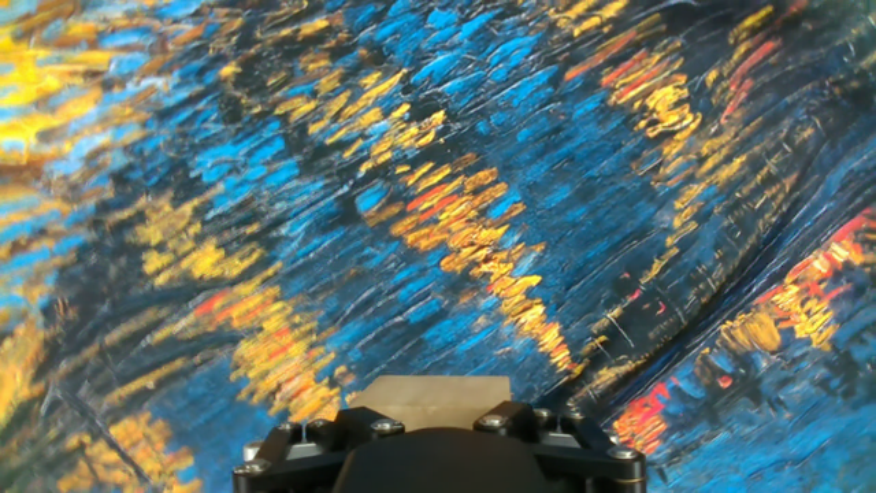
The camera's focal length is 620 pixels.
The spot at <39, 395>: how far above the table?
0 mm

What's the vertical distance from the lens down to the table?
367 mm

